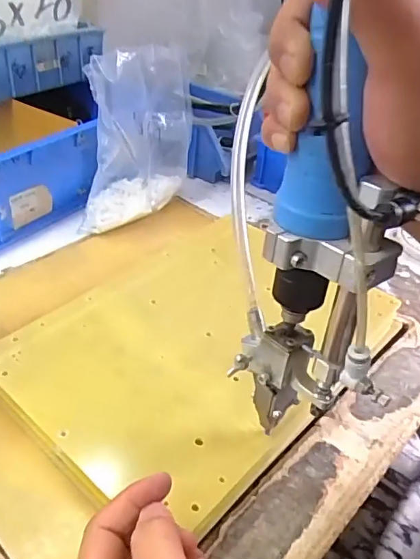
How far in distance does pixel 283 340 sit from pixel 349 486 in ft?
0.436

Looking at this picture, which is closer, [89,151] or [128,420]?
[128,420]

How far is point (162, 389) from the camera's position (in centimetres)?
33.4

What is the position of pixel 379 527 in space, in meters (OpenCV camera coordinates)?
(0.157, 0.232, 0.451)

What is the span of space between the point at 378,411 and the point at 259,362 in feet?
0.491

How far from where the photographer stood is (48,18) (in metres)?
0.547

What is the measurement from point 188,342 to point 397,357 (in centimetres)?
18.7

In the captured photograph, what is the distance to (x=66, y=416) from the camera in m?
0.308

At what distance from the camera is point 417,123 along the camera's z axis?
0.557 ft

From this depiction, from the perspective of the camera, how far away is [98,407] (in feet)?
1.039

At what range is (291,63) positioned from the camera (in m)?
0.188

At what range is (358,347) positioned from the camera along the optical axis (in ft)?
0.755

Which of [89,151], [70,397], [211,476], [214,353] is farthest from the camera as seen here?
[89,151]

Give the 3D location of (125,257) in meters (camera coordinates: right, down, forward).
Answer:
(-0.088, -0.022, 0.494)

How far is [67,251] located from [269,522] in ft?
1.073

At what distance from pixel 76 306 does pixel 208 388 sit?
13.1 centimetres

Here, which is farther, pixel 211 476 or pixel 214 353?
pixel 214 353

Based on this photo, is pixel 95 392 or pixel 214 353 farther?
pixel 214 353

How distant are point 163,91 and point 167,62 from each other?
3.1 cm

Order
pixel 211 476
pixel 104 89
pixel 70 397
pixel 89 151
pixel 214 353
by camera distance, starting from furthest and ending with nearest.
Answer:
pixel 89 151, pixel 104 89, pixel 214 353, pixel 70 397, pixel 211 476

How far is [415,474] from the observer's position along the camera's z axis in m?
0.471

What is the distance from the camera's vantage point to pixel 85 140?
20.42 inches

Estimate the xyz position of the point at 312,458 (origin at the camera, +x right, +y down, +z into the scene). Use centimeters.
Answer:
(7.1, 12.6, 33.9)
